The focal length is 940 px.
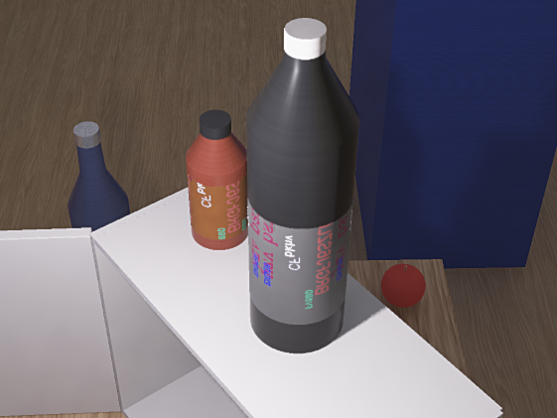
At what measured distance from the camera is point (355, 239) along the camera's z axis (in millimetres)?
2484

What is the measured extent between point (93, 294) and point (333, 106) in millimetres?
440

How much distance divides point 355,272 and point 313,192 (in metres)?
0.643

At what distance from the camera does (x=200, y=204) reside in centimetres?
91.4

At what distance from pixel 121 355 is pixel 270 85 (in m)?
0.509

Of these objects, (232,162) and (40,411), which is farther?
(40,411)

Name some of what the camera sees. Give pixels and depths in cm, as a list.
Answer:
- bottle (217, 184): 89.1 cm

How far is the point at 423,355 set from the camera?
0.850 meters

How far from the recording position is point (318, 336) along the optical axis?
33.09 inches

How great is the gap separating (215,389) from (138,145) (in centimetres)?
168.0

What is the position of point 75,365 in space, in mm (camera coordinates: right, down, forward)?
(-238, 185, 1100)

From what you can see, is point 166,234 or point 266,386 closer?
point 266,386

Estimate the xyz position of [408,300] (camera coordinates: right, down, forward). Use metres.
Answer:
(0.175, 0.123, 1.270)

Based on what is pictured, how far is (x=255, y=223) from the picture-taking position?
2.528 feet

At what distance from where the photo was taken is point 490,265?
7.874 feet

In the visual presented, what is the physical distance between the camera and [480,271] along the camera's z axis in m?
2.400

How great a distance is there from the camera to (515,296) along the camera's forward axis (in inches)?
92.03
